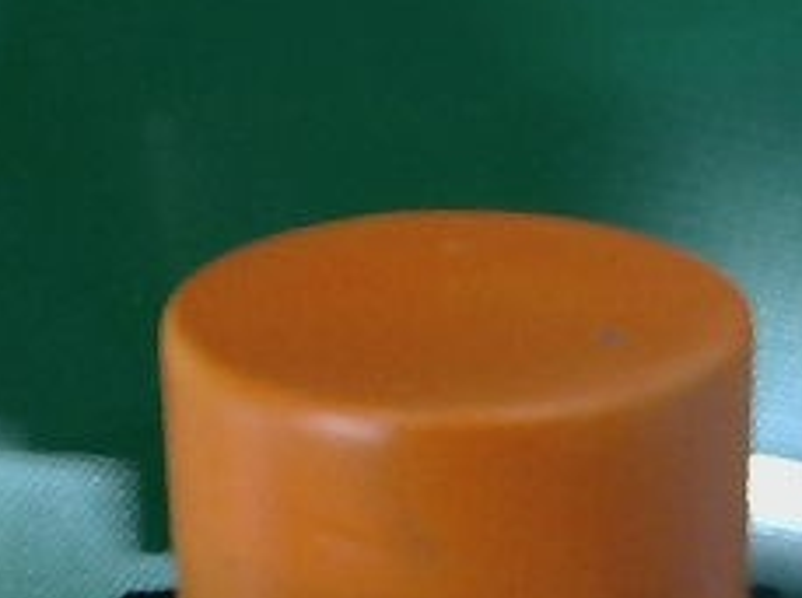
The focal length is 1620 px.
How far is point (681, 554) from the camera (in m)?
0.121
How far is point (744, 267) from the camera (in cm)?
17.5
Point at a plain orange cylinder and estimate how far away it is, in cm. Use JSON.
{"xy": [460, 428], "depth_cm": 11.3}
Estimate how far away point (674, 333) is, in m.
0.124
